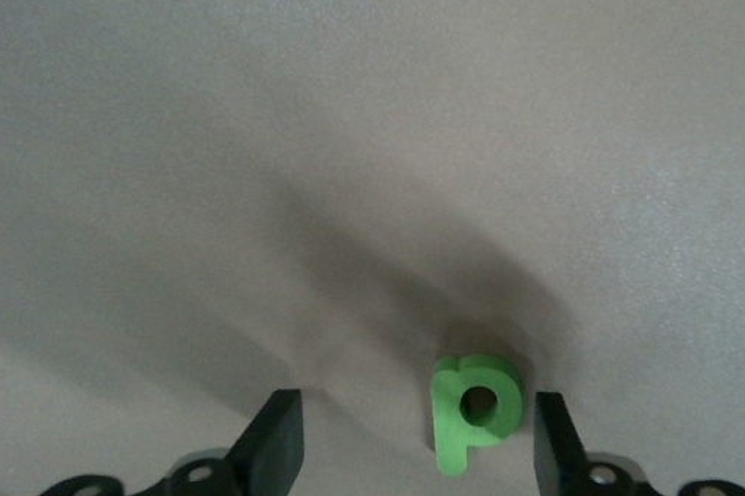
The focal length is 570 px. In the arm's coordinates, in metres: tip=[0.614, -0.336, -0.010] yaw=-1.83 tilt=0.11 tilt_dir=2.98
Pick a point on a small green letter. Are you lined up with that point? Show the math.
Small green letter: pixel (466, 425)
Going straight down, the gripper lands at: (416, 437)
Error right in the picture ≈ 0.015 m
Error up in the picture ≈ 0.011 m
Picture right, in the arm's axes = (cos(yaw), sin(yaw)) = (cos(-1.83), sin(-1.83)) = (-0.256, -0.967)
Picture up, in the arm's axes = (-sin(yaw), cos(yaw)) = (0.967, -0.256)
Move = error right × picture right + error up × picture up = 0.015 × (-0.256, -0.967) + 0.011 × (0.967, -0.256) = (0.007, -0.017) m
Target = tip + move = (0.614, -0.336) + (0.007, -0.017) = (0.621, -0.353) m
Length of the move = √(0.007² + (-0.017)²) = 0.018 m
Lined up (within 0.02 m)? 0.018 < 0.02, so yes
